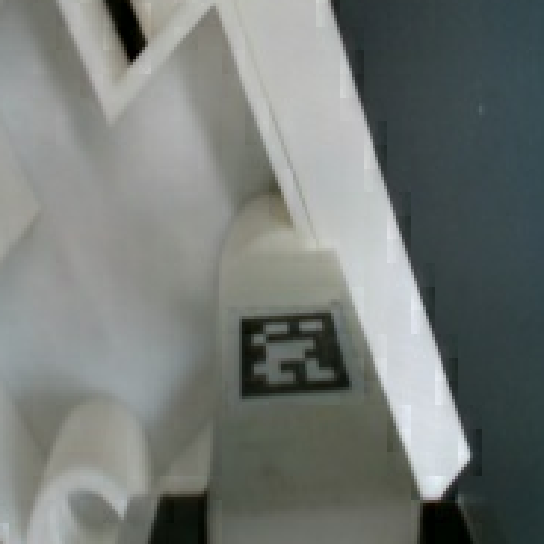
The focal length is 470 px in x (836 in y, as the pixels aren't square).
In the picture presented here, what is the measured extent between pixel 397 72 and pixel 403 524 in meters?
0.105

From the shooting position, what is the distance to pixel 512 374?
17.8 centimetres

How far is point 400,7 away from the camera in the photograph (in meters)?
0.149

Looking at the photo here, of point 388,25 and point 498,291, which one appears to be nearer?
point 388,25

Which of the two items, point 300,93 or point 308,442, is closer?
point 308,442

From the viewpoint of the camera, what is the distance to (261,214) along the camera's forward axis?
0.462 feet

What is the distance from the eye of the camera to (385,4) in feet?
0.485

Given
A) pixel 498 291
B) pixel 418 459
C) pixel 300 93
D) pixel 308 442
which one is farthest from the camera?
pixel 498 291

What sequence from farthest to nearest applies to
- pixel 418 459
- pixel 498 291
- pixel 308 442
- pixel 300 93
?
pixel 498 291 > pixel 418 459 > pixel 300 93 > pixel 308 442

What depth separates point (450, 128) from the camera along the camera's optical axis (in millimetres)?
158

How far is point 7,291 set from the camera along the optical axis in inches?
5.73

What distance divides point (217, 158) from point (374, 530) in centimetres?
9.6

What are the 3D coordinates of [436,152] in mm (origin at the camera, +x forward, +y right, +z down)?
(158, 56, -23)

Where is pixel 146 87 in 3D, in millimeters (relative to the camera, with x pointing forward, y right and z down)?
(140, -38, -31)

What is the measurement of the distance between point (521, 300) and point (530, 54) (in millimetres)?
50

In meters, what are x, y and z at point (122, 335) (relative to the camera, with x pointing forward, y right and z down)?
(0.152, -0.049, 0.012)

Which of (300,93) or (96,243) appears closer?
(300,93)

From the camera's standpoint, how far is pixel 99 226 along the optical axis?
146 millimetres

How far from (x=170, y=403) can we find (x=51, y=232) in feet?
0.158

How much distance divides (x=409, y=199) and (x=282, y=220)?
0.051 meters

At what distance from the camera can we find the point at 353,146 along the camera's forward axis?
0.124m

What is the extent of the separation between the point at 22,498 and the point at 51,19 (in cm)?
7.9

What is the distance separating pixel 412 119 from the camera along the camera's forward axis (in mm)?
155
